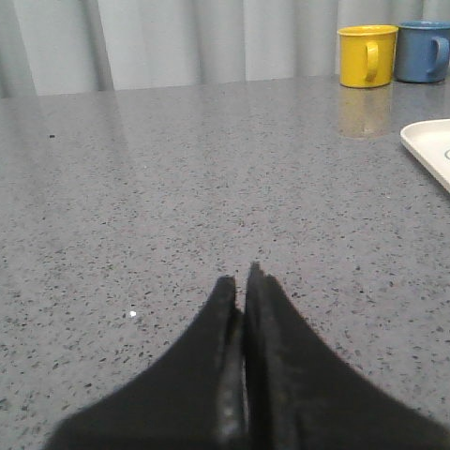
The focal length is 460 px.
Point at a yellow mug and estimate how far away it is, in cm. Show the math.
Position in the image: (367, 46)
Edge pixels: (340, 57), (394, 55)
Apparent span = sqrt((394 - 340)^2 + (57 - 55)^2) = 54 px
True span ≈ 6.6 cm
Depth = focal length * true span / apparent span = 460 * 6.6 / 54 = 56.2 cm
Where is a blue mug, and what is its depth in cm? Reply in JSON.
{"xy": [424, 42], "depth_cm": 57.0}
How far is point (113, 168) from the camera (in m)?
0.407
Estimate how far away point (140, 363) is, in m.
0.198
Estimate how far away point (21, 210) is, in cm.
34.4
